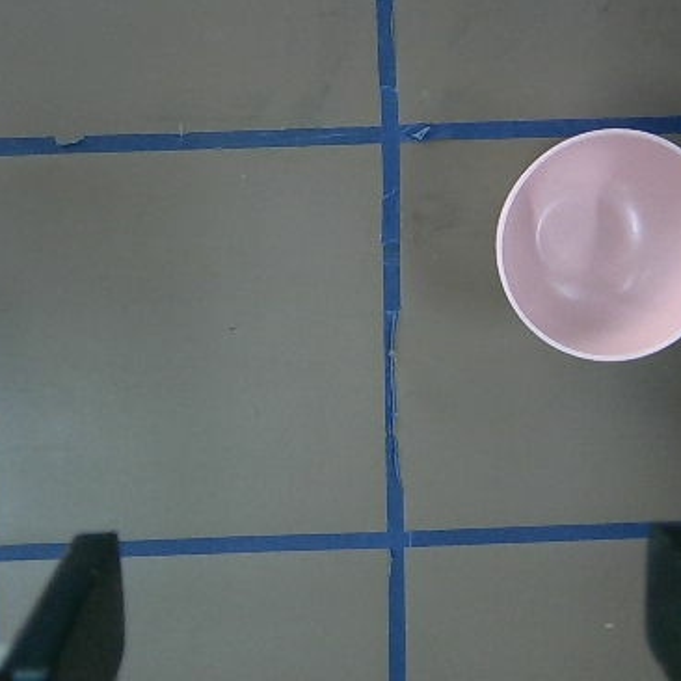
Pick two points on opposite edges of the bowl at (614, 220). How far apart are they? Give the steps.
Real span ≈ 12.1 cm
Opposite edges: (613, 129), (613, 360)
Span in the image = 360 − 129 = 231 px
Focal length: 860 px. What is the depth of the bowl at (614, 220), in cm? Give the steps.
Depth = focal length × real span / span in the image = 860 × 12.1 / 231 = 45.0 cm
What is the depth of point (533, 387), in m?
0.50
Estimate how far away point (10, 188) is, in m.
0.49
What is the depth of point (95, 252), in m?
0.49
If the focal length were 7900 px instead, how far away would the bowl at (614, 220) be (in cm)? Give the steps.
Depth = focal length × real span / span in the image = 7900 × 12.1 / 231 = 413.8 cm
